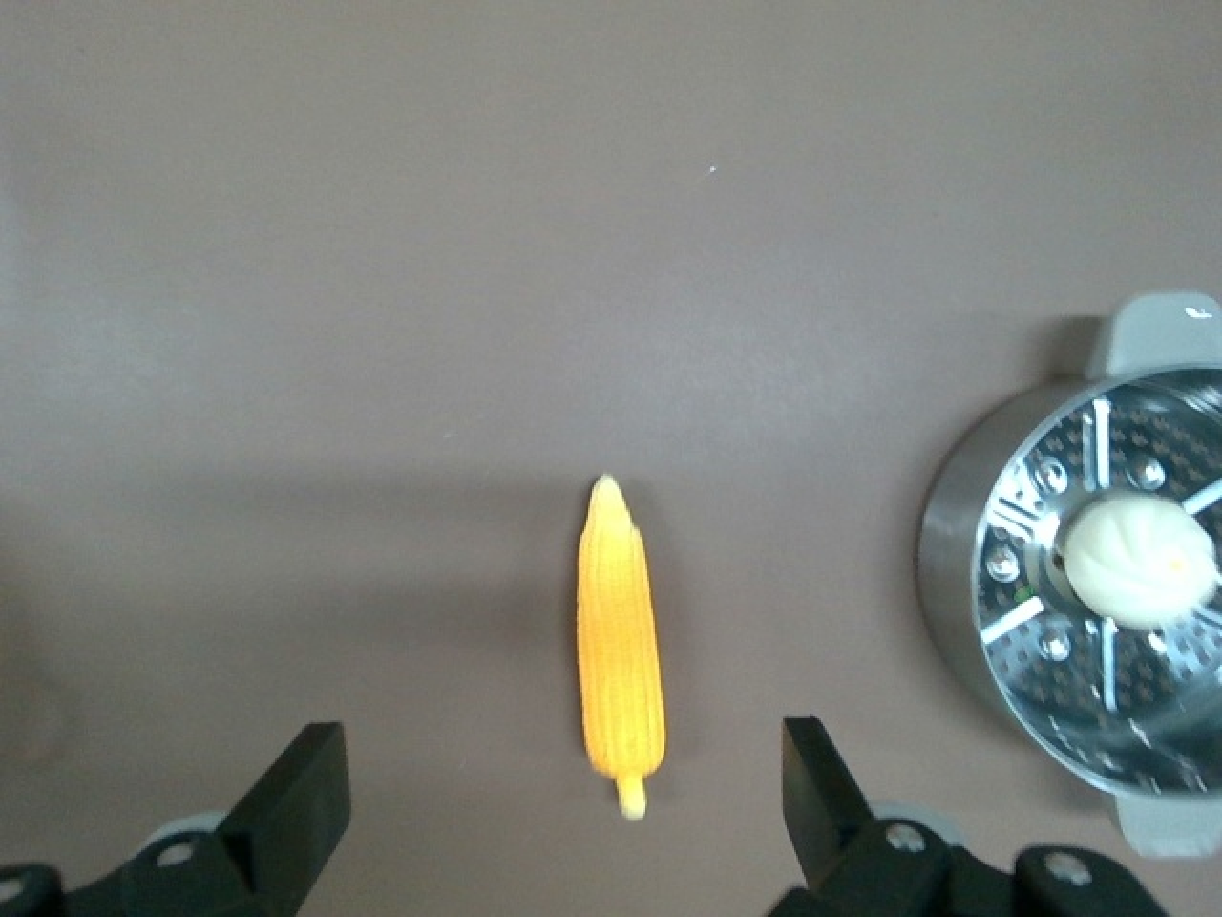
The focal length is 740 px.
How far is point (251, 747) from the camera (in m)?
0.483
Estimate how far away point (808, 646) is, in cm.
47.1
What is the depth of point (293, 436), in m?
0.473
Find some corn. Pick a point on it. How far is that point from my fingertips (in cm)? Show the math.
Where the fingertips would meet: pixel (567, 730), depth ≈ 16.4 cm
Corn: pixel (617, 644), depth ≈ 43.4 cm
Forward = object depth - fingertip depth = 43.4 - 16.4 = 27.0 cm
Right of the fingertips ≈ 1.2 cm
Down from the fingertips ≈ 4.8 cm
Distance = sqrt(forward^2 + right^2 + down^2) = sqrt(27.0^2 + 1.2^2 + 4.8^2) = 27.4 cm
